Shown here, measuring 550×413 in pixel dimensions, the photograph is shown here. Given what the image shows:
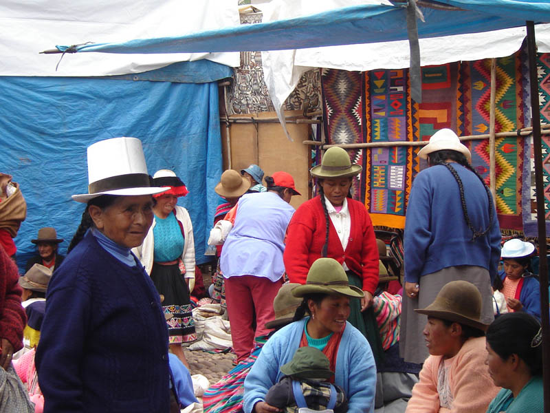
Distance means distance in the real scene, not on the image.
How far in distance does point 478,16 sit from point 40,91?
5.92 meters

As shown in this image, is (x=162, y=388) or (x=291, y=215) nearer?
(x=162, y=388)

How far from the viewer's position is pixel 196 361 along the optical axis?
21.0 feet

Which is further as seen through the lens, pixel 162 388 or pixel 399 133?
pixel 399 133

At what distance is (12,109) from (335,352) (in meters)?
5.59

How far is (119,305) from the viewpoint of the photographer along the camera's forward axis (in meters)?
2.33

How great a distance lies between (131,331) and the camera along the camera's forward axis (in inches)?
92.2

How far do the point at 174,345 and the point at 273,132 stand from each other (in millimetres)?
3206

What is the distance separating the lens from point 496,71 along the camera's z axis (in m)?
6.02

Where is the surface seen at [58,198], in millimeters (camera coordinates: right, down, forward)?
(-2545, -93, 7594)

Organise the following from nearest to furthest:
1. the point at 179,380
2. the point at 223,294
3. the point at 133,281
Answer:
the point at 133,281, the point at 179,380, the point at 223,294

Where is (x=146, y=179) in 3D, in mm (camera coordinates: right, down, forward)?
(-527, -111, 2646)

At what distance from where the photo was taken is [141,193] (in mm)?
2459

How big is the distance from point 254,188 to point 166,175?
4.15ft

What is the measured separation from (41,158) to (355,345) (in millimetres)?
5409

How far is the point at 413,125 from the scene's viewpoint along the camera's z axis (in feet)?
21.6

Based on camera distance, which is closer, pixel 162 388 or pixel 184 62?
pixel 162 388

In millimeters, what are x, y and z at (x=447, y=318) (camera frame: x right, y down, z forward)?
(831, 539, 3125)

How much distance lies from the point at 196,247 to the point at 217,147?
128 cm

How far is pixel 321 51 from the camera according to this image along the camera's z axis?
6684 millimetres

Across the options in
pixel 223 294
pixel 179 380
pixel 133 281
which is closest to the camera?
pixel 133 281

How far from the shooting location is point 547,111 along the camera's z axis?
572cm

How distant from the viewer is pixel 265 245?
550cm
